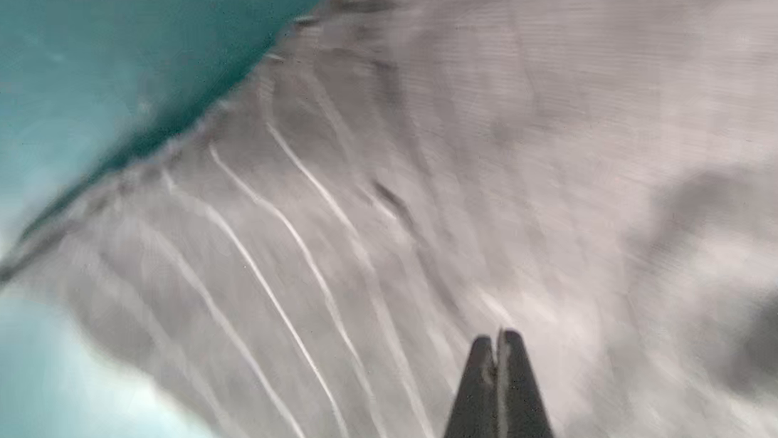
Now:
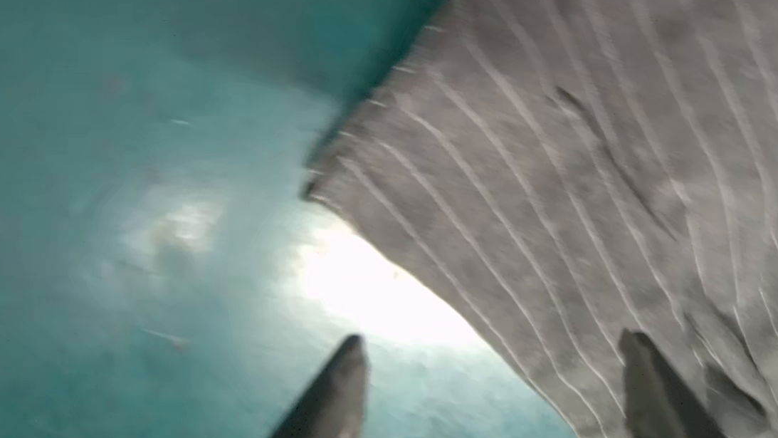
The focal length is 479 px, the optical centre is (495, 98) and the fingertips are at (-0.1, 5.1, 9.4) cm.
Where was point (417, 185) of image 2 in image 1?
[178, 277]
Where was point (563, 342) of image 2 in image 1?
out of view
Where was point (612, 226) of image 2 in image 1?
[416, 334]
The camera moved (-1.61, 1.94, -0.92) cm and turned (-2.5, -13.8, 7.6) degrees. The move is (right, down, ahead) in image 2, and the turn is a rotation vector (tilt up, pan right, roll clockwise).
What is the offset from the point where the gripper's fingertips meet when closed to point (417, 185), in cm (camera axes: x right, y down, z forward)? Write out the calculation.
In image 1: (178, 277)
Lens distortion: small
Corrected for the turn = (178, 277) rotated by (2.5, 13.8, -7.6) degrees = (347, 264)
Disparity in y = 264 - 185 = 79 px
Pixels from centre = 264 - 98 = 166 px
Depth = (focal length * move down - pixels from centre * move ahead) / disparity = (479 * 1.94 - 166 * (-0.92)) / 79 = (929.26 - (-152.72)) / 79 = 1081.98 / 79 = 13.7 cm
Right of the camera ~ -2.2 cm
Down from the camera ~ 2.3 cm
From the fingertips = (right, down, depth) - fingertips = (-2.2, 2.3, 13.7) - (-0.1, 5.1, 9.4) = (-2.1, -2.8, 4.3) cm
If I closed now, would that point be between the fingertips? no
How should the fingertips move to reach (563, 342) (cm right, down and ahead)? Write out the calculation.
In image 1: out of view, so can't triangulate
Depth ~ 16.1 cm
Right of the camera ~ 2.3 cm
Down from the camera ~ 7.7 cm
From the fingertips = (right, down, depth) - fingertips = (2.3, 7.7, 16.1) - (-0.1, 5.1, 9.4) = (2.4, 2.6, 6.7) cm
If I closed now, would that point be between the fingertips? no
